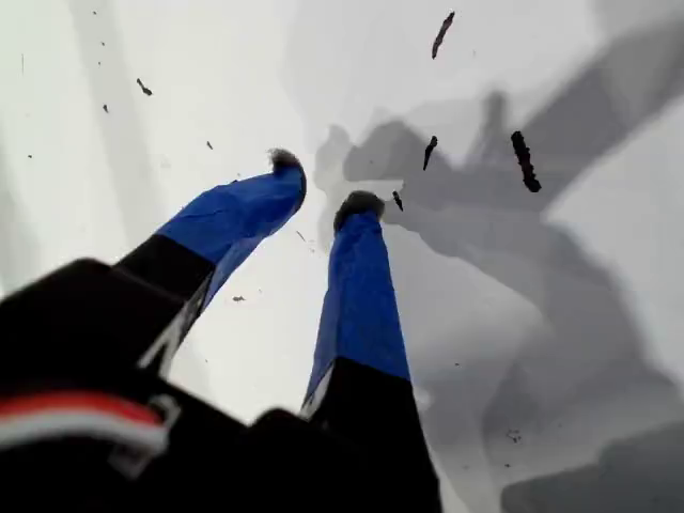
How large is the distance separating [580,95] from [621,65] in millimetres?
10

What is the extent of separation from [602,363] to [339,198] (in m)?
0.10

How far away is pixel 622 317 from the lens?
0.14 m

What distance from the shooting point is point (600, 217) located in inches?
5.36

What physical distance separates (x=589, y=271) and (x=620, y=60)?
5.4 cm

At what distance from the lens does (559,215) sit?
142mm

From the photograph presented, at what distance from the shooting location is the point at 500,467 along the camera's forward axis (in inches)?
7.18

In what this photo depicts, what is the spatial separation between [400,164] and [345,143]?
0.066 ft

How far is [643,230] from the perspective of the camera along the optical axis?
131mm

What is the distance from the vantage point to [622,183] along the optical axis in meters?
0.13

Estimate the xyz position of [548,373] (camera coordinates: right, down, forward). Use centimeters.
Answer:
(6.4, 3.5, 16.0)

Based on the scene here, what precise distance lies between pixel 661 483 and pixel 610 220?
0.08 meters

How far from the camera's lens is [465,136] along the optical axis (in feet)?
0.49

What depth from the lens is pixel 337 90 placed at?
0.538 ft

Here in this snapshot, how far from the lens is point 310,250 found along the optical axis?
0.19 m

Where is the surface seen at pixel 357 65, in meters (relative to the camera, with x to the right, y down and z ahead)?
(0.006, -0.057, 0.158)

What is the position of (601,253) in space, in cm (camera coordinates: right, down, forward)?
(6.9, -0.1, 13.9)

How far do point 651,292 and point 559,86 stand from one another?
0.06 metres
